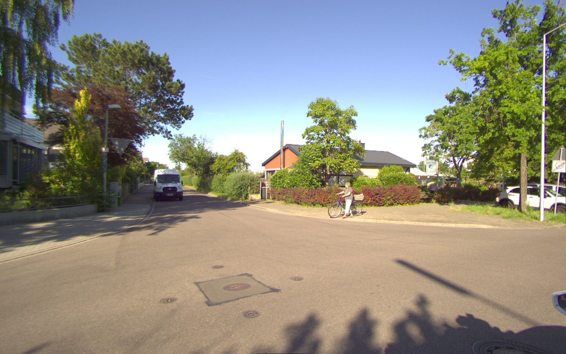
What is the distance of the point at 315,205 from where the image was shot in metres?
17.4

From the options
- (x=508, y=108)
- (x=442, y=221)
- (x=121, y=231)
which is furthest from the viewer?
(x=508, y=108)

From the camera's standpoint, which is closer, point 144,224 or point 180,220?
point 144,224

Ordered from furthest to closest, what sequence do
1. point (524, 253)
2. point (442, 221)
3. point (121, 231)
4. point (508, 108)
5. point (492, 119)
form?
point (492, 119) > point (508, 108) > point (442, 221) > point (121, 231) > point (524, 253)

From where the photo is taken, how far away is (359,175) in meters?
21.8

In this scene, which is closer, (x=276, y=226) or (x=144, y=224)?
(x=276, y=226)

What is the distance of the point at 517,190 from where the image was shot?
15865 millimetres

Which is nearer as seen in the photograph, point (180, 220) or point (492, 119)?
point (180, 220)

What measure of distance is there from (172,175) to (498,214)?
22.2 metres

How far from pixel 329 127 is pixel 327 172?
136 inches

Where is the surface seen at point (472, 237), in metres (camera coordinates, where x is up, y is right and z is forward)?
(-1.67, 5.63, 8.70)

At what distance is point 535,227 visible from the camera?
11.4m

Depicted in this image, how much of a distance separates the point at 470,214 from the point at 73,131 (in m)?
19.4

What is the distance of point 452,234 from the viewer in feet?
29.3

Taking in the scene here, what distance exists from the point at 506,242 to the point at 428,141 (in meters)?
26.9

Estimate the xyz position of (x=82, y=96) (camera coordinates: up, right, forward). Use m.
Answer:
(3.73, -9.52, 13.61)

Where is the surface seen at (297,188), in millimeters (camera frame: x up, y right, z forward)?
(-597, 805, 18709)

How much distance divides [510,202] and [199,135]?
48.9m

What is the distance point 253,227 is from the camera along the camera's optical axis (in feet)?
29.8

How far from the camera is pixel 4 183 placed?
1345cm

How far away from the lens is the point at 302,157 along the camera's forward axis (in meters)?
20.8

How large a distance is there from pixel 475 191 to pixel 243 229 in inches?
971

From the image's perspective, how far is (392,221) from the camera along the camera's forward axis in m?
11.8
